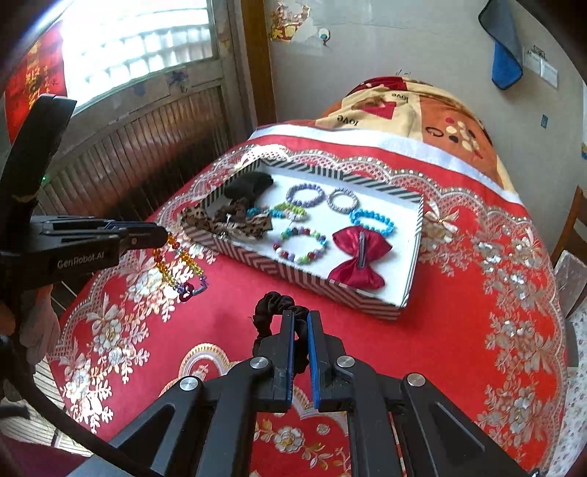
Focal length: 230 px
**Question:** Which of pixel x=276, y=386 and pixel x=418, y=279 is at the greater distance from the camera?
**Answer:** Pixel x=418, y=279

**Question:** What's the camera's distance to pixel x=289, y=308? (Unit: centimeters)
**Answer:** 13.0 centimetres

**Question:** From the camera, how far is pixel x=187, y=127? (Unit: centimeters)
**Answer:** 52.4 centimetres

**Question:** Please estimate how far pixel x=289, y=308 lies from pixel x=187, y=127. (Unit: centimeters)
**Answer:** 65.3 centimetres

**Question:** From the camera's point of view, is pixel x=390, y=111 or pixel x=403, y=293 farther away?
**Answer:** Pixel x=390, y=111

**Question:** i need the depth for pixel x=250, y=147
(Unit: centimeters)
**Answer:** 50.3 centimetres

**Question:** Between pixel x=250, y=147 and pixel x=276, y=386, how far is it? (Unit: centimeters)
**Answer:** 55.2 centimetres

**Question:** Estimate how far pixel x=403, y=293 lies from pixel x=418, y=279 in the physical scene. (Unit: centimeters)
**Answer:** 4.7 centimetres

